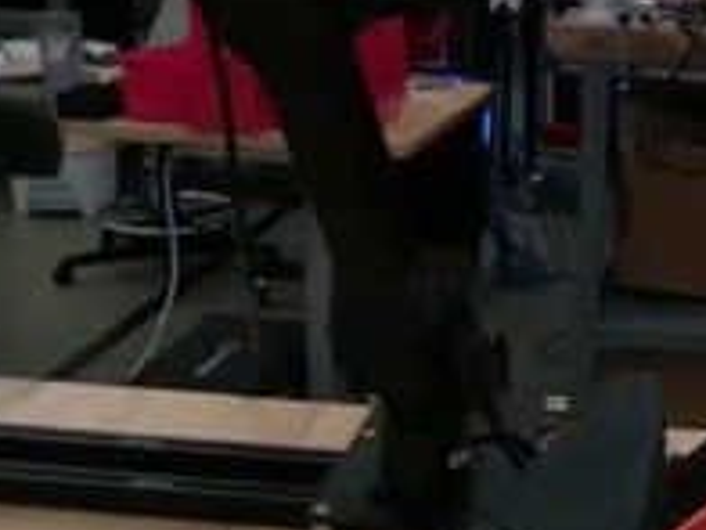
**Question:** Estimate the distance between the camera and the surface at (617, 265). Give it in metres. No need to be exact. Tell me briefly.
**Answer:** Around 2.7 m.

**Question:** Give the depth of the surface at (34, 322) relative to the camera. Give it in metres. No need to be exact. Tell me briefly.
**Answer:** Estimated at 3.9 m.

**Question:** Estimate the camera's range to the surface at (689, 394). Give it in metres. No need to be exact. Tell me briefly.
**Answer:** Maybe 2.5 m.

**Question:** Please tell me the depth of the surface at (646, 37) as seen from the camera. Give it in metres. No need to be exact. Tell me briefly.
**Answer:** Roughly 2.3 m.

